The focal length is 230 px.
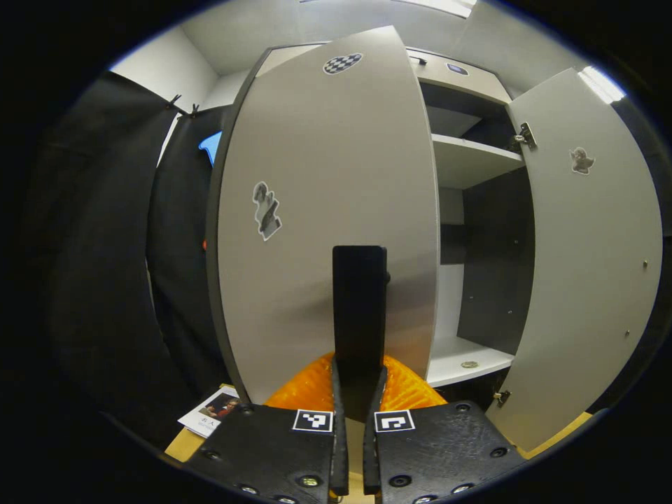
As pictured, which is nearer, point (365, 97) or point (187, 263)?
point (365, 97)

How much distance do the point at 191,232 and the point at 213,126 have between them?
0.525 m

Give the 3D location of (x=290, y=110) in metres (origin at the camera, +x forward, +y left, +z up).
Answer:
(0.223, 0.062, 0.199)

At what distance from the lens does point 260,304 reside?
0.240m

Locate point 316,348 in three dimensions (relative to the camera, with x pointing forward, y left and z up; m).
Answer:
(0.221, 0.023, -0.118)

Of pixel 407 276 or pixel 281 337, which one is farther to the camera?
pixel 281 337

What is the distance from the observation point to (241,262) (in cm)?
24.4

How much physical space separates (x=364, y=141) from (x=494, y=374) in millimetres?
521

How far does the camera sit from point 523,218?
0.294 metres

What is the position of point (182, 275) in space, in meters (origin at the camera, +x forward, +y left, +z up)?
(0.682, 0.570, -0.093)

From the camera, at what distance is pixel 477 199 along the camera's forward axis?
0.450 m

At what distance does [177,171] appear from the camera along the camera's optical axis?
679 mm

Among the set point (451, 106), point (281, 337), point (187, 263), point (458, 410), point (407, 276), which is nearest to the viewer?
point (458, 410)

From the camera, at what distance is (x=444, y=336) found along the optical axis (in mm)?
527

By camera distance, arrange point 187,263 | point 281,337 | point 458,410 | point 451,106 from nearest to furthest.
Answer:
point 458,410, point 281,337, point 451,106, point 187,263

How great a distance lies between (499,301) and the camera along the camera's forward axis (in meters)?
0.360

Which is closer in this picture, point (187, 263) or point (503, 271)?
point (503, 271)

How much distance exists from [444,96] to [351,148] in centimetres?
31.3

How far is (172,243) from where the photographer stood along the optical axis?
2.212ft

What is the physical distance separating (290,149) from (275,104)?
0.313 ft

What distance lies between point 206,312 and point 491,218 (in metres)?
0.930

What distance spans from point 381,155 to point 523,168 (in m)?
0.310

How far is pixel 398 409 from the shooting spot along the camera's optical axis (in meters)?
0.073
